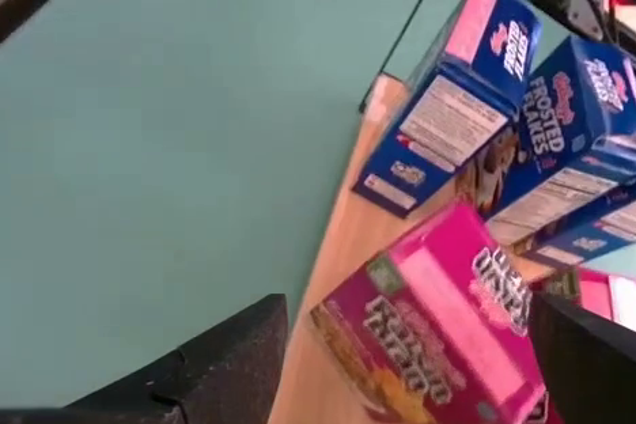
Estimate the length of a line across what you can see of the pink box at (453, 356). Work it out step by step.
True size ≈ 6.5 cm
Opposite edges: (383, 251), (498, 423)
Apparent size = √((498 − 383)² + (423 − 251)²) = 207 px
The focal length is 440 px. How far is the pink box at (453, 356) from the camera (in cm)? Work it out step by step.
Distance from the camera = focal length × true size / apparent size = 440 × 6.5 / 207 = 13.8 cm
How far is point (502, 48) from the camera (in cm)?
19.5
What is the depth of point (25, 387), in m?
0.210
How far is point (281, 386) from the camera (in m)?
0.218
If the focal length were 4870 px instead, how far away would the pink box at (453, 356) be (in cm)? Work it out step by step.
Distance from the camera = focal length × true size / apparent size = 4870 × 6.5 / 207 = 152.9 cm
